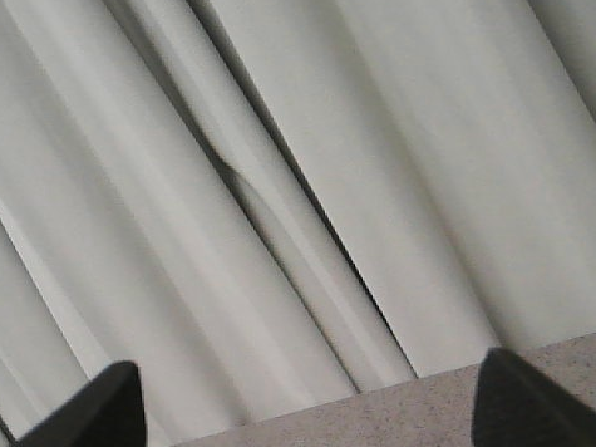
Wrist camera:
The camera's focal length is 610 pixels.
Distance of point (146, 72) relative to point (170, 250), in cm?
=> Best guess: 21cm.
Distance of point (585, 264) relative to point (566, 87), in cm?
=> Best guess: 16cm.
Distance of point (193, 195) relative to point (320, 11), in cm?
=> Best guess: 24cm.
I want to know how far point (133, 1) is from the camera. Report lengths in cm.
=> Looks like 66cm.
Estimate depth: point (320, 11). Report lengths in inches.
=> Close to 23in.
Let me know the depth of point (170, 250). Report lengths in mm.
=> The depth is 747mm.
